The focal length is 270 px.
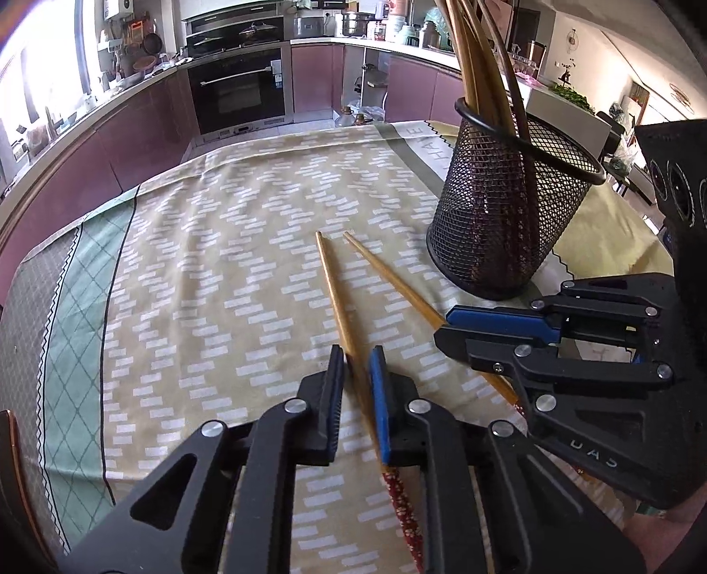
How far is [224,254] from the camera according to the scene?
165 millimetres

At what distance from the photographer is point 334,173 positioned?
0.729 ft

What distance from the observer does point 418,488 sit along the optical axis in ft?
0.30

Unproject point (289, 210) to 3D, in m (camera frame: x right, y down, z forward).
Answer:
(-0.049, -0.056, 0.193)

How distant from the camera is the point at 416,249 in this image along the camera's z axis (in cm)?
17.4

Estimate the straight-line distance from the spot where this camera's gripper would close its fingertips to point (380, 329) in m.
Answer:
0.02

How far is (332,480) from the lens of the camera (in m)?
0.10

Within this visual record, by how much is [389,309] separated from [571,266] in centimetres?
16.9

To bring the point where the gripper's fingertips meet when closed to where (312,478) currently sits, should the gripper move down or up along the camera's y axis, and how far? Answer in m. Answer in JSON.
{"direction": "down", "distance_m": 0.048}

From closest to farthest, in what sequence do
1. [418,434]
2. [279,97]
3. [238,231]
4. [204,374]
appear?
[418,434]
[204,374]
[238,231]
[279,97]

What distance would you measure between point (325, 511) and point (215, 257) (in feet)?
0.53

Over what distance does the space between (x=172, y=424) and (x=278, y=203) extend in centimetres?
16.8

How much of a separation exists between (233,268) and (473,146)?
0.15m

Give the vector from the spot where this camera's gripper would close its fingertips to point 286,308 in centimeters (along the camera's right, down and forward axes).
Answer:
(-3.7, -2.3, 1.5)

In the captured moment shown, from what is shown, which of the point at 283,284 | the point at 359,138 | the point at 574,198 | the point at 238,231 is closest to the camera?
the point at 574,198

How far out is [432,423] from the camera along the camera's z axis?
0.228 feet

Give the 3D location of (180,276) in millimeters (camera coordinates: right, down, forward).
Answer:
(-115, -6, 152)

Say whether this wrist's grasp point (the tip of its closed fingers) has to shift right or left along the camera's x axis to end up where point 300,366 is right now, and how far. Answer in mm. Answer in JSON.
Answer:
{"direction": "left", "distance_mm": 27}

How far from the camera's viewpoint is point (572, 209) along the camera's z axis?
99 millimetres

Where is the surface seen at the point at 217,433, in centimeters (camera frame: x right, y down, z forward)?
(-3.9, 4.2, 6.2)

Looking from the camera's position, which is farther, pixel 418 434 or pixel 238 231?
pixel 238 231

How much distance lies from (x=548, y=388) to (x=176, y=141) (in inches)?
88.67

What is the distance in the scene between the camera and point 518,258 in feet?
0.42

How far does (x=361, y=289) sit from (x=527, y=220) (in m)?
0.10

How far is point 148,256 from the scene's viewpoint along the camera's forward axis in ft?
0.53

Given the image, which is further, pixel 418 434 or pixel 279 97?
pixel 279 97

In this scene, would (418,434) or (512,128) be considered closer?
(418,434)
